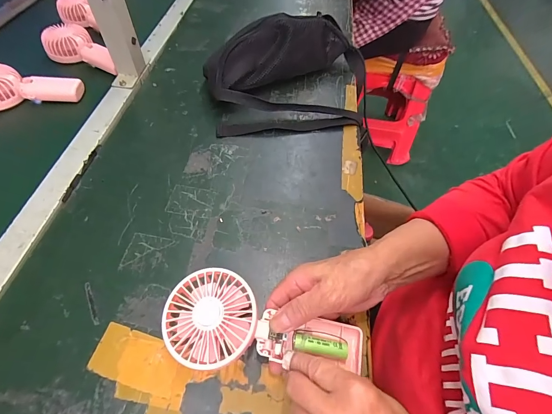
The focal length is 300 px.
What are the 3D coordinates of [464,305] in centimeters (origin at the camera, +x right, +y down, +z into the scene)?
(14.9, 7.7, 25.1)

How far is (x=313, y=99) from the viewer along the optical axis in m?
0.518

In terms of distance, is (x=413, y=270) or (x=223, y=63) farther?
(x=223, y=63)

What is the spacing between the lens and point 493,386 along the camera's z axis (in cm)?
19.3

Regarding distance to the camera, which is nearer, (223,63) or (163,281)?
(163,281)

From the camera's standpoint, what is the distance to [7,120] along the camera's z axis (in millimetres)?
468

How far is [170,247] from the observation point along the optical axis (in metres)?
0.360

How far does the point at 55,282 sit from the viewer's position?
1.080ft

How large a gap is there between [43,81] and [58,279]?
343 millimetres

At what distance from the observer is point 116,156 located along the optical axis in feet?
1.401

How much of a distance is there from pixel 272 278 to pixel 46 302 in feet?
0.814

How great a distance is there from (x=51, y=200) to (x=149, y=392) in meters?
0.270

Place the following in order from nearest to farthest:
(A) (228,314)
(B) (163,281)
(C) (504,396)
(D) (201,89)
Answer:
(C) (504,396) → (A) (228,314) → (B) (163,281) → (D) (201,89)

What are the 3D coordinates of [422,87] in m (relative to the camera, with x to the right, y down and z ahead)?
(0.527, -0.434, 1.080)

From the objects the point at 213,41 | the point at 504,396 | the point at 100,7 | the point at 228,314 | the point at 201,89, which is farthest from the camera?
the point at 213,41

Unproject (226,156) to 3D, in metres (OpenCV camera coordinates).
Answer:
(-0.075, -0.076, 0.439)

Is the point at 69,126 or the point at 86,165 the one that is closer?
the point at 86,165

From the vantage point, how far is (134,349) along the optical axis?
11.85 inches

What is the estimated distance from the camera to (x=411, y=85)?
1.088 metres

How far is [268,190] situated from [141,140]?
8.61 inches

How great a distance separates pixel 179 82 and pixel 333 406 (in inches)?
20.70

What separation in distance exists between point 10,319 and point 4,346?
26 mm

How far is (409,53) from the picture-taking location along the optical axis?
99.7cm
